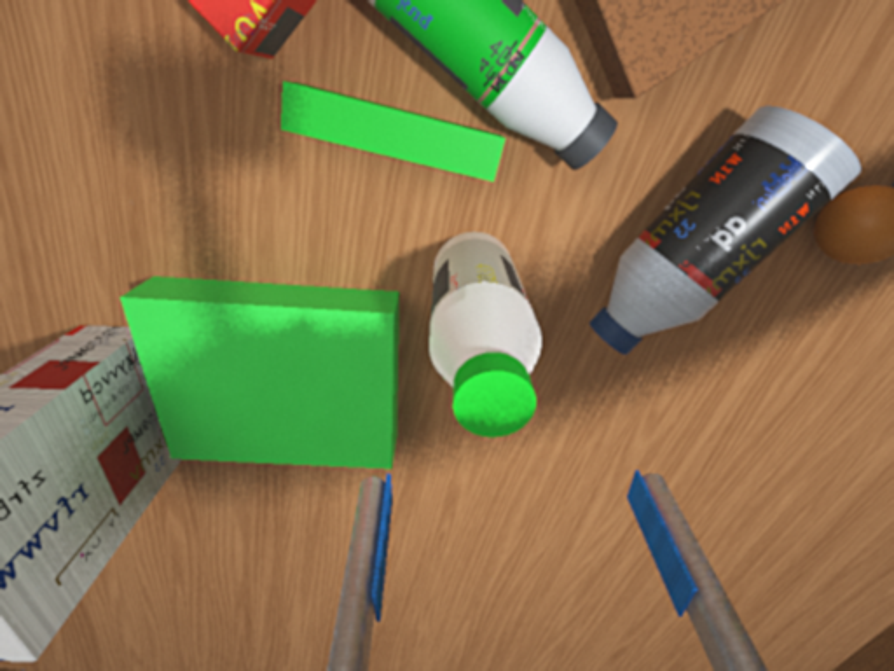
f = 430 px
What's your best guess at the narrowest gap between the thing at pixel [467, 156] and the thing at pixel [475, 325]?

0.034 m

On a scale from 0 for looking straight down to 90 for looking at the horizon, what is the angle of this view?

29 degrees

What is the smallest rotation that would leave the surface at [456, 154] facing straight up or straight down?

0 degrees

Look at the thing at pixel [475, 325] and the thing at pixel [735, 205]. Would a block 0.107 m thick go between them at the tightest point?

no

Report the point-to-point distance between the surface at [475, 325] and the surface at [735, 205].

0.146 m

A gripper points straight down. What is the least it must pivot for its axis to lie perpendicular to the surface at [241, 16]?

0 degrees

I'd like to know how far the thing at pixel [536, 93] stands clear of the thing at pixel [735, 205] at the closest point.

0.054 m

